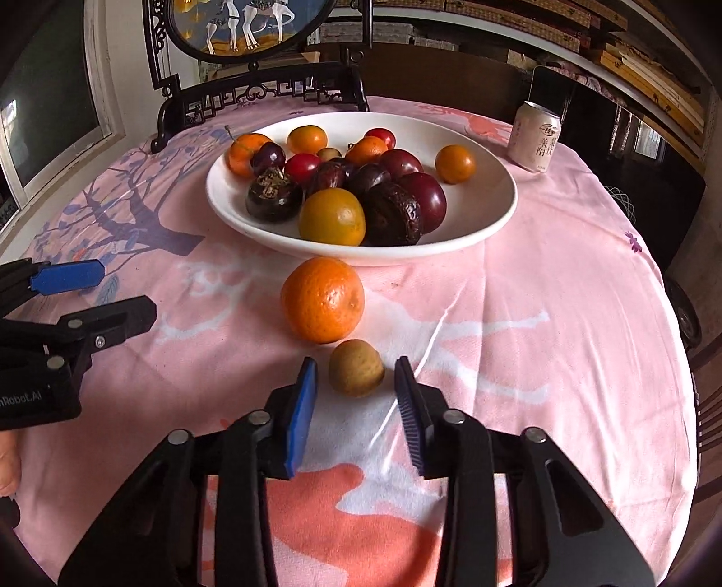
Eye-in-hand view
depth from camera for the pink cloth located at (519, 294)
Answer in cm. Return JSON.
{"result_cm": 15.8}
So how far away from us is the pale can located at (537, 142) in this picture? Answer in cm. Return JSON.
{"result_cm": 25.6}
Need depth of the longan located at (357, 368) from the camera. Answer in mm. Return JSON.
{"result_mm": 110}
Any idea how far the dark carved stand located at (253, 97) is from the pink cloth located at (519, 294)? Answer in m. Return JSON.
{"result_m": 0.507}
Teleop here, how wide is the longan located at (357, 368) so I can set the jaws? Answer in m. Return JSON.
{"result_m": 0.024}
